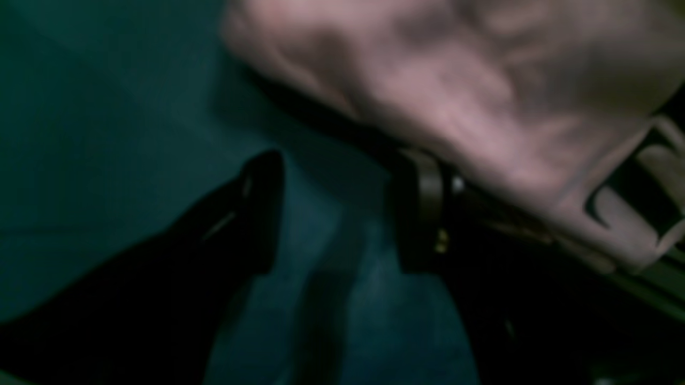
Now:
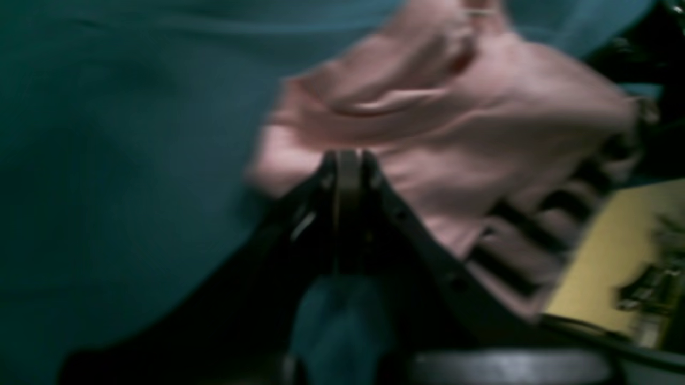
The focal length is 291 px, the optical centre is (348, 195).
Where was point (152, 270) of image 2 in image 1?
[107, 211]
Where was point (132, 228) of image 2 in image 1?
[53, 147]
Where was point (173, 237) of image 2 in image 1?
[126, 160]
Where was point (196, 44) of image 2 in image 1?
out of view
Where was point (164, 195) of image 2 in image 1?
[90, 89]
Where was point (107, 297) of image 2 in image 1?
[52, 250]
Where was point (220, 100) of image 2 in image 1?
out of view
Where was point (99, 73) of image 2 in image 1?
out of view
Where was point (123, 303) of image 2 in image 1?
[78, 257]
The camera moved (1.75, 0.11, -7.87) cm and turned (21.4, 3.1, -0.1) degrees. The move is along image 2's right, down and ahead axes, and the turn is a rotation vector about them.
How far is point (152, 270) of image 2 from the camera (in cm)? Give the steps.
In image 1: (107, 211)
Lens distortion: small
Without the rotation = (107, 211) rotated by (-21.4, -3.1, 0.1) degrees = (52, 331)
Shift in x = 52 − 152 = -100 px
Pixels from centre = 52 − 348 = -296 px
Depth = (focal length × move right − pixels from centre × move ahead) / shift = (291 × 1.75 − (-296) × (-7.87)) / (-100) = (509.25 − 2329.52) / (-100) = -1820.27 / (-100) = 18.2 cm
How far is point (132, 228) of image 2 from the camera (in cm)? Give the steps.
In image 1: (53, 147)
Lens distortion: small
Without the rotation = (53, 147) rotated by (-21.4, -3.1, 0.1) degrees = (17, 257)
Shift in x = 17 − 132 = -115 px
Pixels from centre = 17 − 348 = -331 px
Depth = (focal length × move right − pixels from centre × move ahead) / shift = (291 × 1.75 − (-331) × (-7.87)) / (-115) = (509.25 − 2604.97) / (-115) = -2095.72 / (-115) = 18.2 cm
